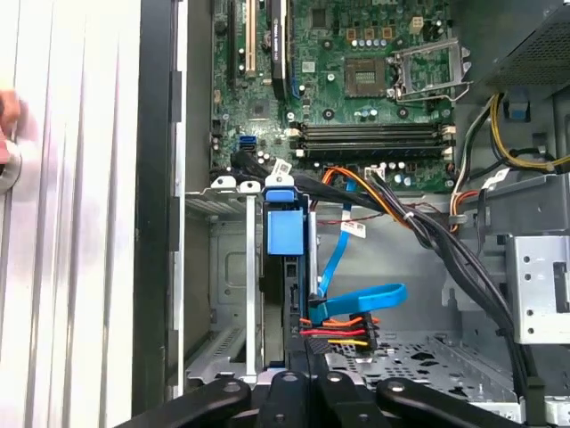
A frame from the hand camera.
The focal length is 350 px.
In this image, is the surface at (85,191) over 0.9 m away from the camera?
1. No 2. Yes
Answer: 1
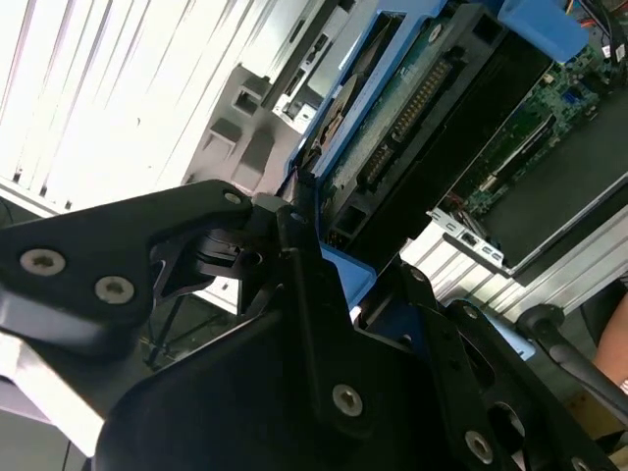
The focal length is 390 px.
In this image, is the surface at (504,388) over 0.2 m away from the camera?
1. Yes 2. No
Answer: 2
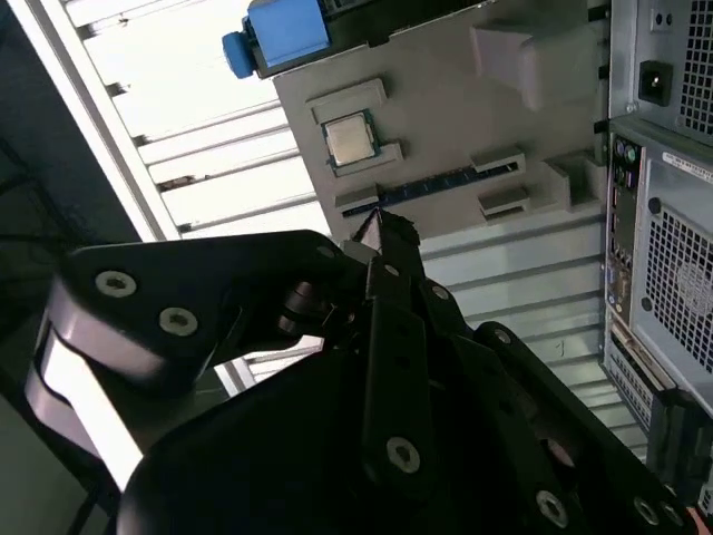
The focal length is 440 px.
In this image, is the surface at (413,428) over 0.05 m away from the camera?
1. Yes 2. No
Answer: 1
